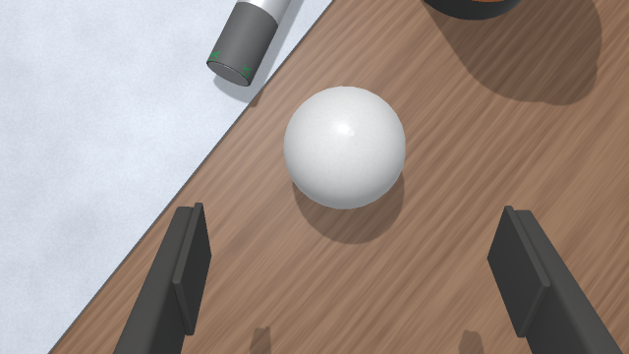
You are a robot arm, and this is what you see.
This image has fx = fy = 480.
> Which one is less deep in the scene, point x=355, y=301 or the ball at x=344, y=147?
ball at x=344, y=147
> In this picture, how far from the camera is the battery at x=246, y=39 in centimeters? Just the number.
17.4
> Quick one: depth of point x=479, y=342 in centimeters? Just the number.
18.0
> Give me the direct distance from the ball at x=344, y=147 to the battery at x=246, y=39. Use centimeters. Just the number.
6.1
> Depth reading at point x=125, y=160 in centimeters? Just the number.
18.4
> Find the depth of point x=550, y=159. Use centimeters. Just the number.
19.2
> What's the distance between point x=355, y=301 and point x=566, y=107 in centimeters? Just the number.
11.7
